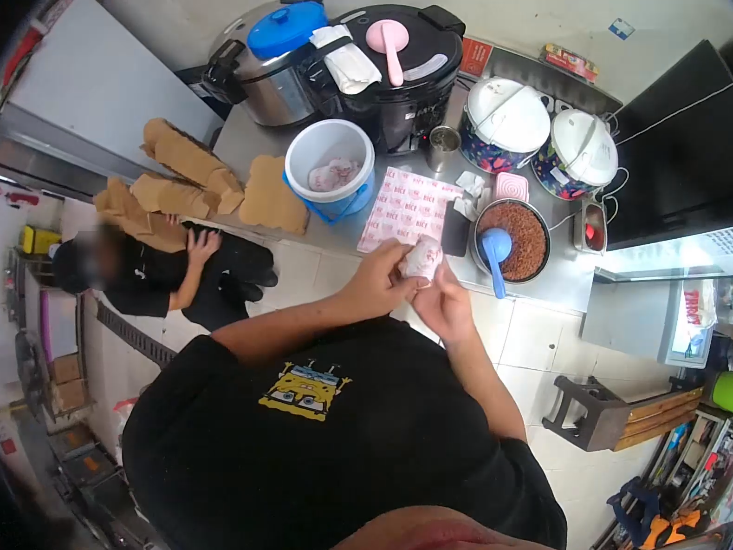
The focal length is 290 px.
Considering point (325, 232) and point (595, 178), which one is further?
point (325, 232)

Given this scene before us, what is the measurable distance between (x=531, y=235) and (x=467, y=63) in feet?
2.13

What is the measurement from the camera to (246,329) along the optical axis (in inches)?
16.05

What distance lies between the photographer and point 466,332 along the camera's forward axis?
1.442 ft

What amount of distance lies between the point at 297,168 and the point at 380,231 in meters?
0.31

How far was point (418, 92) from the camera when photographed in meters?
0.59

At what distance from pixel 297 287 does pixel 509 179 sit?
4.310 feet

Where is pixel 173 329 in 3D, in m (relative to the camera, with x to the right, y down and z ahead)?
(-1.442, 0.402, 1.735)

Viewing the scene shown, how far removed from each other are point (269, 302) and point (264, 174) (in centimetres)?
94.8

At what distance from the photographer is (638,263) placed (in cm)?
94.9

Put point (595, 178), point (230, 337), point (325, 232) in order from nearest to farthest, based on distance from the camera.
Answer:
point (230, 337) < point (595, 178) < point (325, 232)

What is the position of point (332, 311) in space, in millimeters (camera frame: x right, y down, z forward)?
(-51, 55, 419)

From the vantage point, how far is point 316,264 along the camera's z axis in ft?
5.47

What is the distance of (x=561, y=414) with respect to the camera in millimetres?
1274

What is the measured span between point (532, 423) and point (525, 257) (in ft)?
4.88

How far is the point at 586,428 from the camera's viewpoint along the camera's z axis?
1027 millimetres

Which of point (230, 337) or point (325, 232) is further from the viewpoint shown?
point (325, 232)

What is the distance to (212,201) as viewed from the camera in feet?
2.84

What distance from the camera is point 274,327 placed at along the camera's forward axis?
41.2 cm

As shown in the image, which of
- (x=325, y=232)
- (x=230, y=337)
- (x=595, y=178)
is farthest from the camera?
(x=325, y=232)

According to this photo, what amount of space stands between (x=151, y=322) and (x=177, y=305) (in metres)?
1.29

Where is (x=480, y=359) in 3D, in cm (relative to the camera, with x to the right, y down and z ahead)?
(18.8, 14.2, 43.5)
